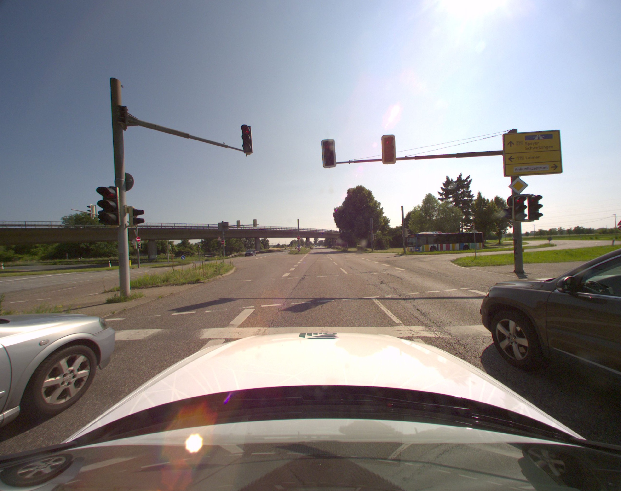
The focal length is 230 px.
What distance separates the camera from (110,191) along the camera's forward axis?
6872 mm

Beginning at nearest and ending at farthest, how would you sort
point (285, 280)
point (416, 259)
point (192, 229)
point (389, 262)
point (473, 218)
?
1. point (285, 280)
2. point (389, 262)
3. point (416, 259)
4. point (192, 229)
5. point (473, 218)

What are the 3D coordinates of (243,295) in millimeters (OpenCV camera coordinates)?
(-2245, 1602, 7291)

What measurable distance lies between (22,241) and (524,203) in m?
61.4

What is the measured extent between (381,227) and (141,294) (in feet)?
160

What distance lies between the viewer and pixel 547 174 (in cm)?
1065

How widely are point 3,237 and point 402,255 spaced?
58.5 metres

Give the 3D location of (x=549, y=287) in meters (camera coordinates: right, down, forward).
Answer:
(2.31, 0.42, 2.29)

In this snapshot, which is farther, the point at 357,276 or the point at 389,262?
the point at 389,262

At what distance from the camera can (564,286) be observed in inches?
88.9

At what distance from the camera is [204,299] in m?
6.88

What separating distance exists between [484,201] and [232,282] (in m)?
59.9

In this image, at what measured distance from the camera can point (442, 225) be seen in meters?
47.0

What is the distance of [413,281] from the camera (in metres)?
9.17

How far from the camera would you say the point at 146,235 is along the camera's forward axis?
48313 mm

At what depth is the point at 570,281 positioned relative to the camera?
2315mm

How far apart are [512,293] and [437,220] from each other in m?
47.6

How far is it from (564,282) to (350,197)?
169ft

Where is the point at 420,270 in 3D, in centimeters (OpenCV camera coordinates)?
(582, 142, 1284)

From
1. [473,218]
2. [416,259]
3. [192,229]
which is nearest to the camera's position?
[416,259]

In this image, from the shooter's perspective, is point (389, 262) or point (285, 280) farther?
point (389, 262)

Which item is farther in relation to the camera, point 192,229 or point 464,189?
point 464,189

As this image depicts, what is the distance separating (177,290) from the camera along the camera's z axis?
846cm
